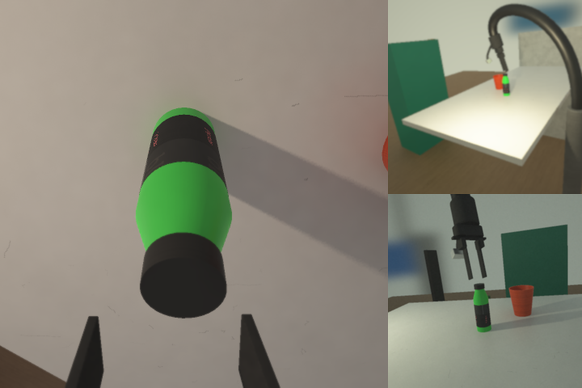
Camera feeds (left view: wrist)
The left/right displacement of the bottle relative to the tool tip is 0.005 m right.
For the fingertips to be even with the bottle, the arm must advance 0.033 m.
